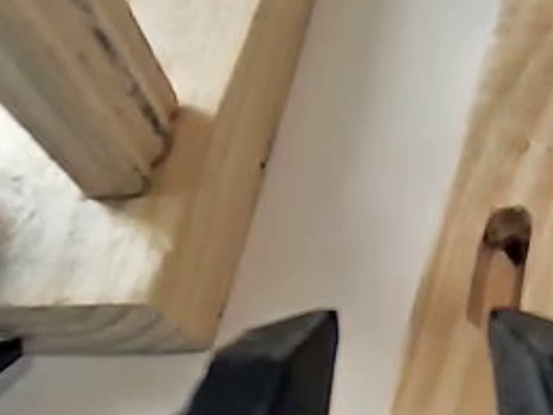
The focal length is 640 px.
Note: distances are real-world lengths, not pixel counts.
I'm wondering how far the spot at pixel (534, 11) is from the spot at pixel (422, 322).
Close to 9.7 cm.
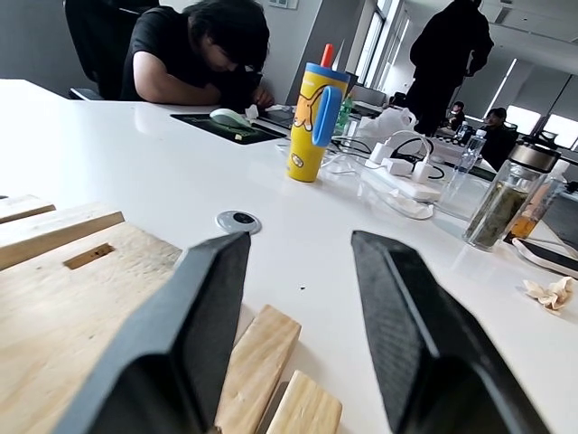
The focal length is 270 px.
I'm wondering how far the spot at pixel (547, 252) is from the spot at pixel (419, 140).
Close to 41.3 cm.
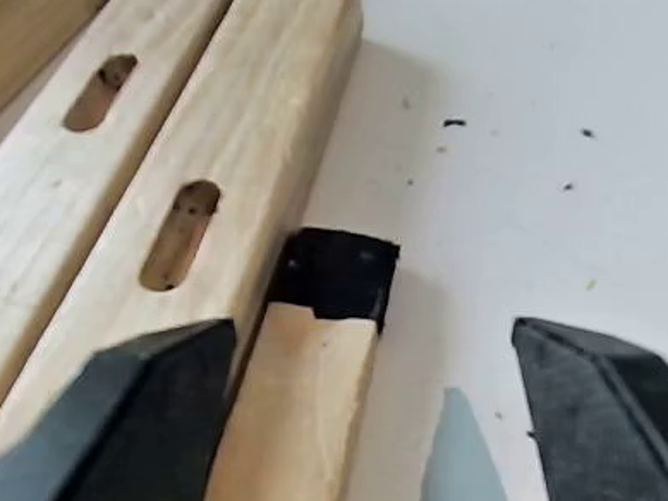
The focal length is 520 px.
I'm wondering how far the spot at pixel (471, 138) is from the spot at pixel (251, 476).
Close to 11.4 cm.
